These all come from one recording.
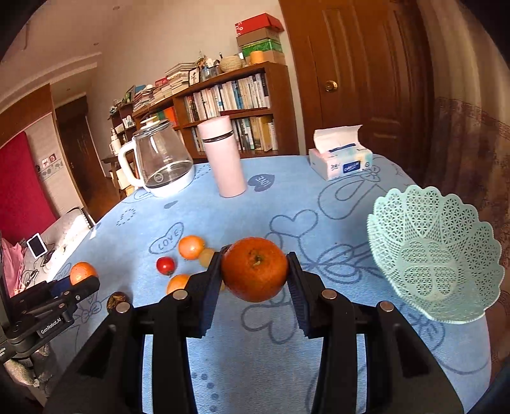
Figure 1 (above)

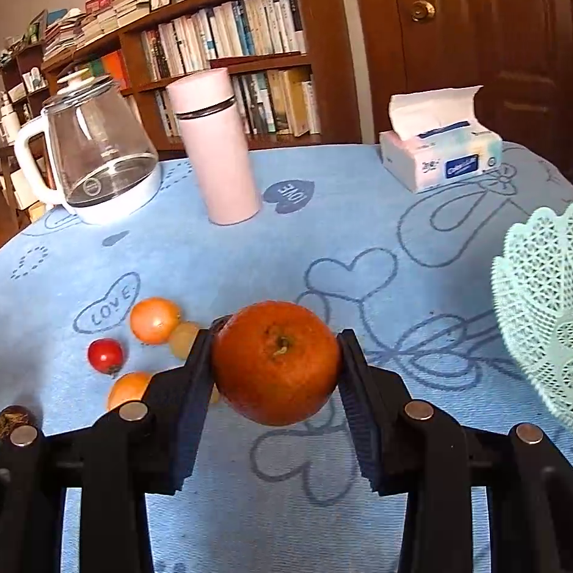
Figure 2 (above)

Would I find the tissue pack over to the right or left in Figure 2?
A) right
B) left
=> A)
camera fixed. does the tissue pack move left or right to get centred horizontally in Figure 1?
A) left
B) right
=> A)
